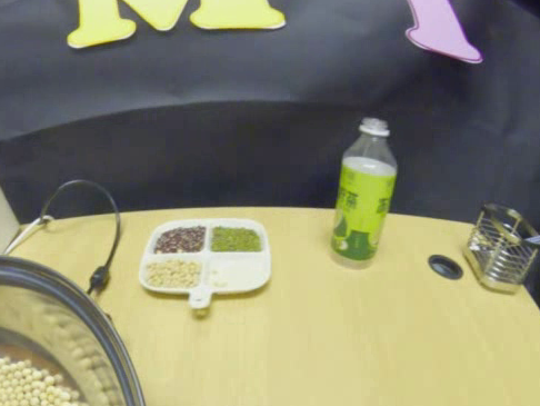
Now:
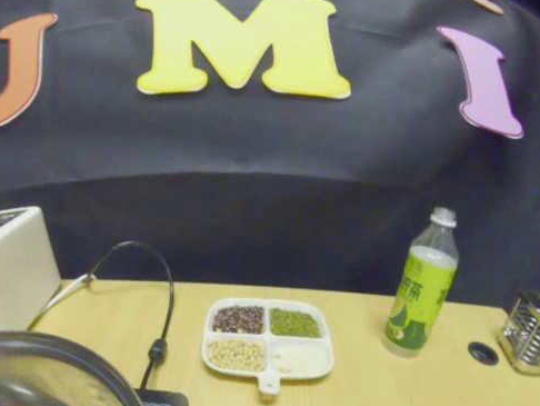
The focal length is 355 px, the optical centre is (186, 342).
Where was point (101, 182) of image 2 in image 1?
[45, 132]
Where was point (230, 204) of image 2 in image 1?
[171, 135]
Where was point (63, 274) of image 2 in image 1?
[21, 220]
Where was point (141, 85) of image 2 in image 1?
[72, 41]
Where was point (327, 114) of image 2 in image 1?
[261, 43]
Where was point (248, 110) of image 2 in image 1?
[179, 49]
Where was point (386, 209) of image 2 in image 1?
[332, 128]
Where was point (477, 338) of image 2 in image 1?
[439, 252]
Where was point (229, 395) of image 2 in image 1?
[164, 313]
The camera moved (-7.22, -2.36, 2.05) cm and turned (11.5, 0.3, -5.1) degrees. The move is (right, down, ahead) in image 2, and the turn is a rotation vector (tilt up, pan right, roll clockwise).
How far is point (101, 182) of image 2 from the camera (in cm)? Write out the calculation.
In image 1: (45, 132)
Lens distortion: too large to triangulate
Depth: about 54.3 cm
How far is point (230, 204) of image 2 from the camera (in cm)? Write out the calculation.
In image 1: (171, 135)
Lens distortion: too large to triangulate
Depth: about 55.9 cm
